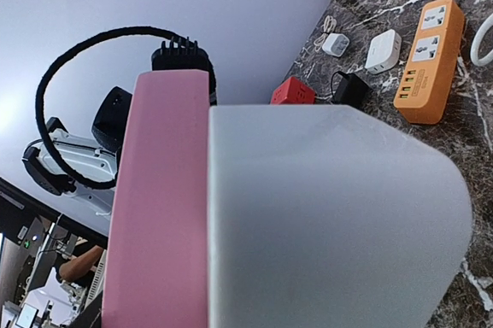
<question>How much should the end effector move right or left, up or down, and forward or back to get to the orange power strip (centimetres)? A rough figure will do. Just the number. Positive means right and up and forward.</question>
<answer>[23, 7, 19]</answer>
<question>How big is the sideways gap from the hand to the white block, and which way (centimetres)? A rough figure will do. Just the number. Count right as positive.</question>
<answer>2</answer>
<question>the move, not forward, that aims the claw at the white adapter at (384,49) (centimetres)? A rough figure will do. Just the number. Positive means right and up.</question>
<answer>[24, 7]</answer>
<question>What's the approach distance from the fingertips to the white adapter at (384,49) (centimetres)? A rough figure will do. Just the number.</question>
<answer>31</answer>
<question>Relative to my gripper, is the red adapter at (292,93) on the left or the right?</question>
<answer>right</answer>
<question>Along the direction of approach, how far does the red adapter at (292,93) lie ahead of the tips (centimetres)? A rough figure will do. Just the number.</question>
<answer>42</answer>
